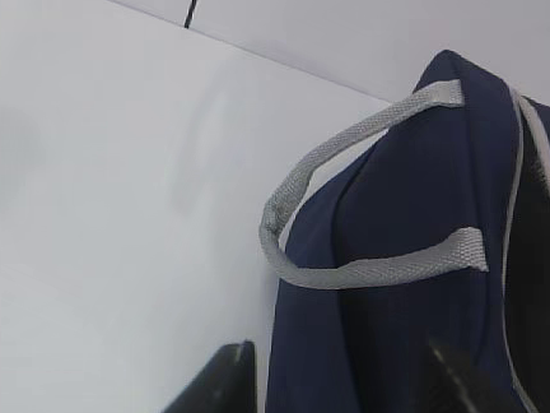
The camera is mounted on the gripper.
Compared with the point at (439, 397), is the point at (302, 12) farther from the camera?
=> yes
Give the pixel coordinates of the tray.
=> I don't see any tray in this image.
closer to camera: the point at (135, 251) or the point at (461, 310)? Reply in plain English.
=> It looks like the point at (461, 310) is nearer.
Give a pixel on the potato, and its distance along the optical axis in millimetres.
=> I'd need a view that shows the potato, and this one doesn't.
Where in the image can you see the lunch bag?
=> (429, 320)
